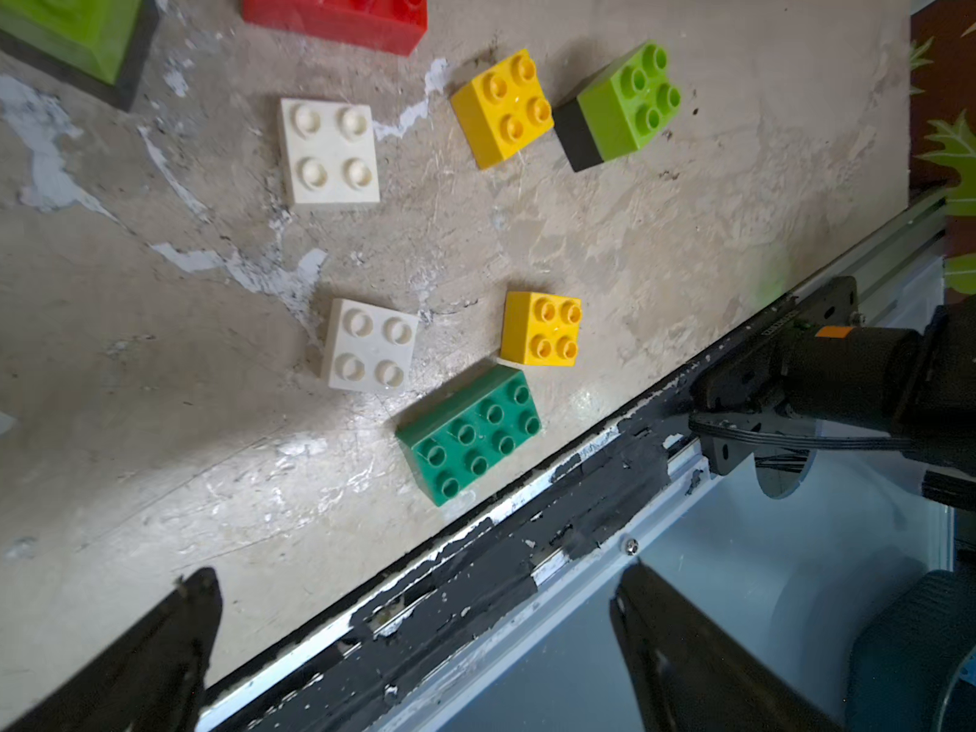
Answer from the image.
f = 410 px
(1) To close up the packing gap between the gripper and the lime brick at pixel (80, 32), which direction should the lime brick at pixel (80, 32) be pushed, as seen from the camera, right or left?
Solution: Right.
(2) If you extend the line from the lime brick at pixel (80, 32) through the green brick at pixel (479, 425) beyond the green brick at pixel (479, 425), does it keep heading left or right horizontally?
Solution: Right.
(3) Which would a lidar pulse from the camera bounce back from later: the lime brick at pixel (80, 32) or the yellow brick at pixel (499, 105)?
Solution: The yellow brick.
